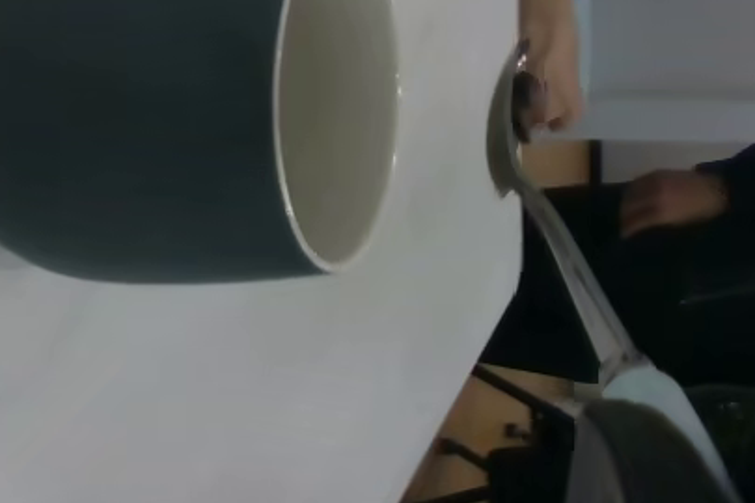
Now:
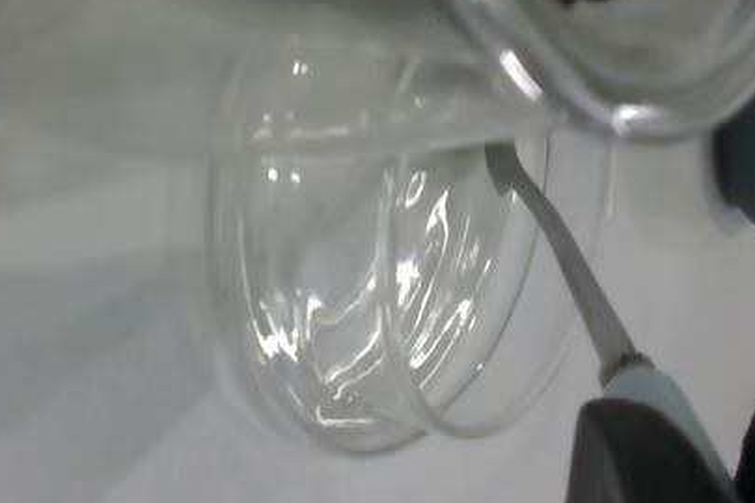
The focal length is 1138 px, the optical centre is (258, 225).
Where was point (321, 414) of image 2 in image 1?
out of view
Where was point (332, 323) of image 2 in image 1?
out of view
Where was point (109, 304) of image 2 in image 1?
out of view
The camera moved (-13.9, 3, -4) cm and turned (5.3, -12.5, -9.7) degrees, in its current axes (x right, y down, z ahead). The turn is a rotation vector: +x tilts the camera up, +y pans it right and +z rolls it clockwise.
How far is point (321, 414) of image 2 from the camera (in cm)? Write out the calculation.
Match in image 1: out of view, so can't triangulate
Depth ≈ 20.1 cm
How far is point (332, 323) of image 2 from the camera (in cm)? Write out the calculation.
Match in image 1: out of view, so can't triangulate
Depth ≈ 19.8 cm
